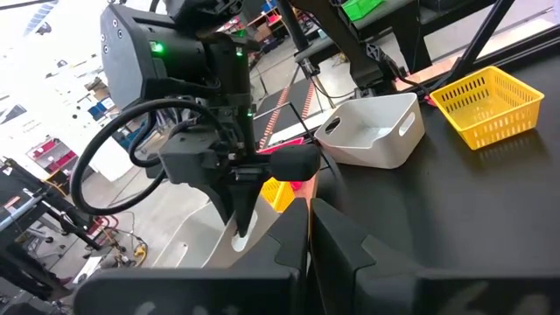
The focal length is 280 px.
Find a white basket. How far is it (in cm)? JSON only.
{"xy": [374, 114], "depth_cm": 65.5}
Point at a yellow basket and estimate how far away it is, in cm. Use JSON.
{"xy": [488, 103], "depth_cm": 52.4}
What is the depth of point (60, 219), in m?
3.038
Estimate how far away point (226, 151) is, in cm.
25.2
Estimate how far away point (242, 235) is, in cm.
33.3
